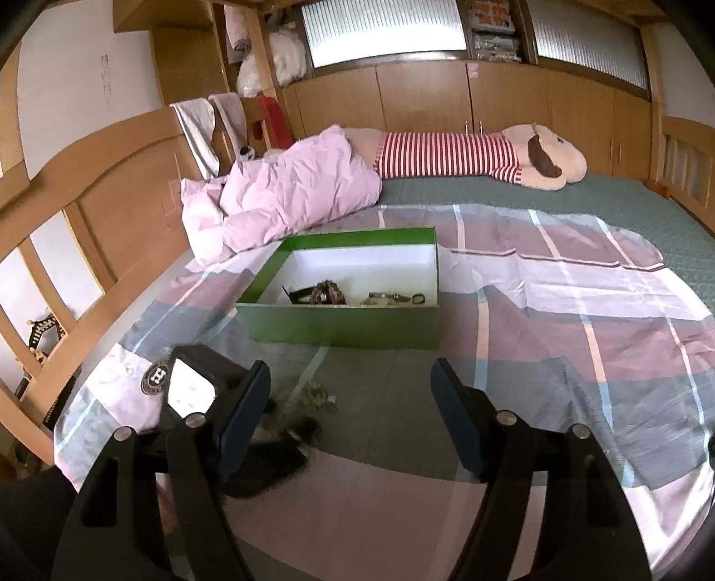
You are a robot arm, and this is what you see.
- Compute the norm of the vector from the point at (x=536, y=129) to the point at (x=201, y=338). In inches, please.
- The direct distance between the point at (x=536, y=129) and the point at (x=201, y=338) works out to 46.1 inches.
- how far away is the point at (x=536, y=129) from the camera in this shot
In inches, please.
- From the look of it, the point at (x=536, y=129) is 28.8 inches from the camera.
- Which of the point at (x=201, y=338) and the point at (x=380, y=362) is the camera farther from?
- For the point at (x=201, y=338) versus the point at (x=380, y=362), the deeper object is the point at (x=201, y=338).
